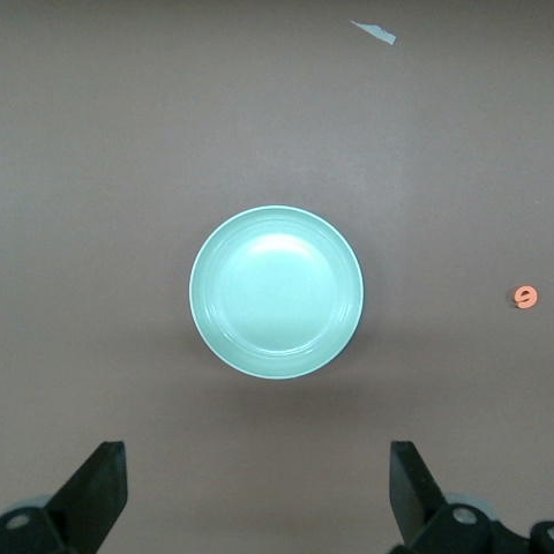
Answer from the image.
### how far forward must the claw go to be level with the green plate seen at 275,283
36.8 centimeters

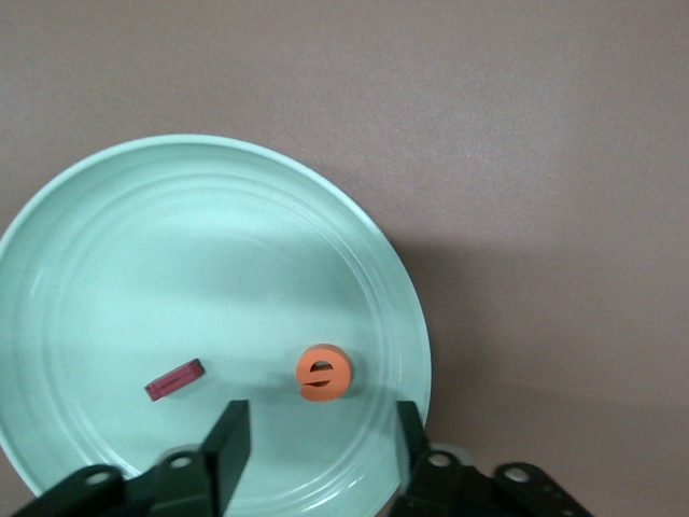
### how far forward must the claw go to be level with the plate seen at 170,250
3.4 centimeters

